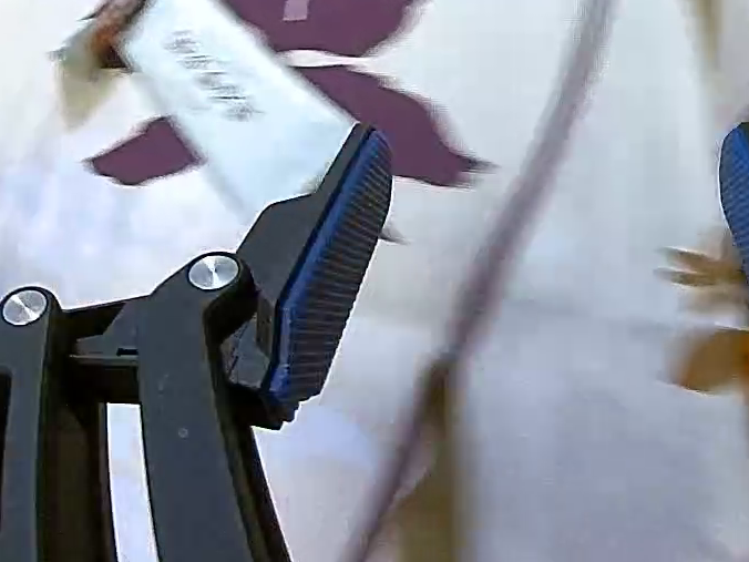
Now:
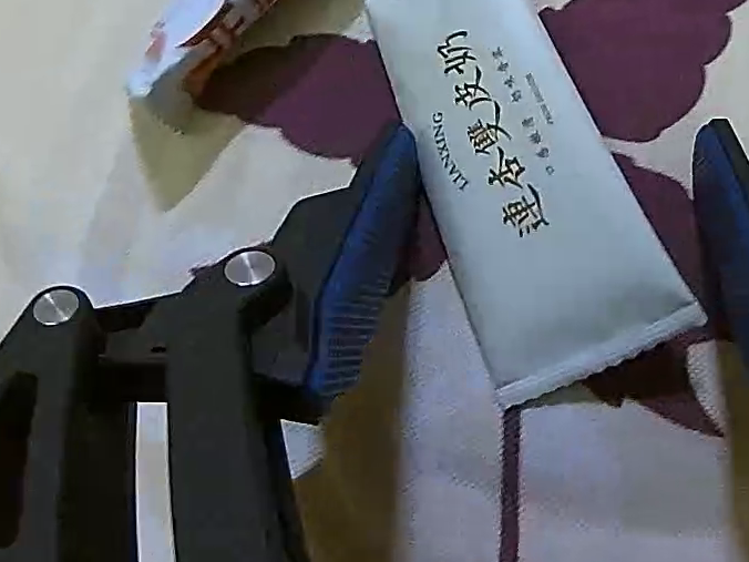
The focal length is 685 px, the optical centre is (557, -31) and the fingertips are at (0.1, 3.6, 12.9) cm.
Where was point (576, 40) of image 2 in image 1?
[330, 1]
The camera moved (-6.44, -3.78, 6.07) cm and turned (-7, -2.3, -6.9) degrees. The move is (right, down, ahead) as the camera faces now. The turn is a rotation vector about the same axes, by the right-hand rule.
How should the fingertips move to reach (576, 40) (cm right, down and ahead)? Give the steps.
Match in image 1: (330, 1)
Lens distortion: small
Corrected for the turn = (330, 1) rotated by (7, 2.3, 6.9) degrees = (362, -108)
Disparity in x = 362 − 576 = -214 px
Pixels from centre = 362 − 557 = -195 px
Depth = (focal length × move right − pixels from centre × move ahead) ÷ disparity = (685 × (-6.44) − (-195) × 6.07) ÷ (-214) = (-4411.4 − (-1183.65)) ÷ (-214) = -3227.75 ÷ (-214) = 15.1 cm
Right of the camera = (x − centre x) × depth ÷ focal length = (576 − 557) × 15.1 ÷ 685 = 0.4 cm
Down from the camera = (y − centre y) × depth ÷ focal length = (40 − (-31)) × 15.1 ÷ 685 = 1.6 cm
From the fingertips = (right, down, depth) − fingertips = (0.4, 1.6, 15.1) − (0.1, 3.6, 12.9) = (0.3, -2.0, 2.2) cm
Between the fingers? no
